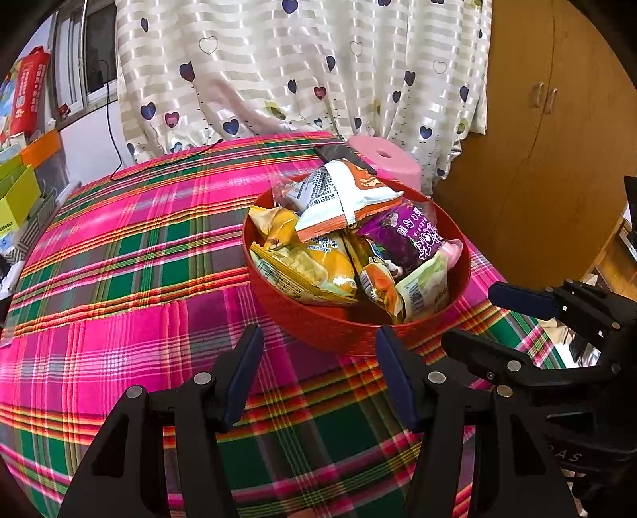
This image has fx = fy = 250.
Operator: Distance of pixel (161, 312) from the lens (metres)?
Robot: 0.197 metres
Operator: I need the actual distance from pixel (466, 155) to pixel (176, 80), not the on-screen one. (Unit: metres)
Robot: 1.063 metres
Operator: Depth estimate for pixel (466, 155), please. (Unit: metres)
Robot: 0.793 metres
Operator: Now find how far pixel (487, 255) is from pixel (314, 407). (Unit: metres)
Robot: 1.009 metres
